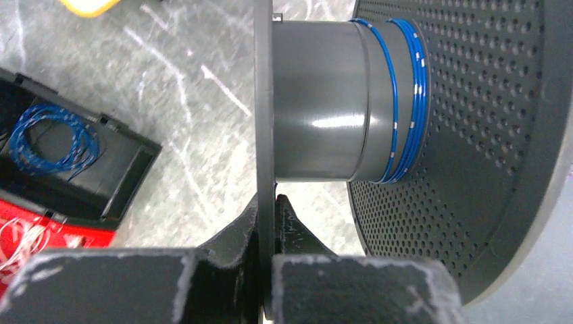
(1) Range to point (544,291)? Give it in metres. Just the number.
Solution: 0.535
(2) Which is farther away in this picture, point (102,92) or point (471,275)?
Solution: point (102,92)
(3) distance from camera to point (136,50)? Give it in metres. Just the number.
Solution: 0.398
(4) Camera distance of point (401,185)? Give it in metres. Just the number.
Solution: 0.152
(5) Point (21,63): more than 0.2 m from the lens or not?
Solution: yes
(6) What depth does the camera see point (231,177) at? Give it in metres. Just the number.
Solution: 0.421
